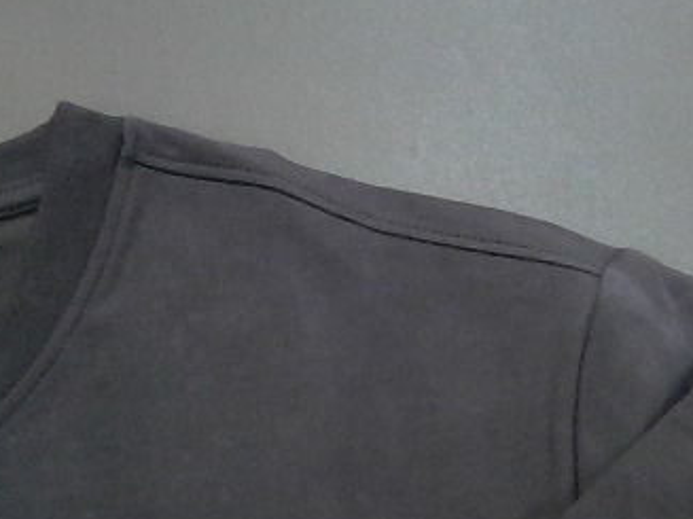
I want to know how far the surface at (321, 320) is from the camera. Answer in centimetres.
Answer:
24.3
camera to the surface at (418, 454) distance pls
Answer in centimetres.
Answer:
22.4
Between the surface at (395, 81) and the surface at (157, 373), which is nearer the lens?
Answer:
surface at (157, 373)
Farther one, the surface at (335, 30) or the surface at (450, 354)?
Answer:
surface at (335, 30)
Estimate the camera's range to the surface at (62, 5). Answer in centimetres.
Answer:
30.1
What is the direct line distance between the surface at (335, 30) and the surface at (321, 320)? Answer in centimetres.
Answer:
9.8
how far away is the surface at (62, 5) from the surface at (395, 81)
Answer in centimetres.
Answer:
10.4
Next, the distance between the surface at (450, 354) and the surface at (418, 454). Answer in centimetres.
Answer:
2.7
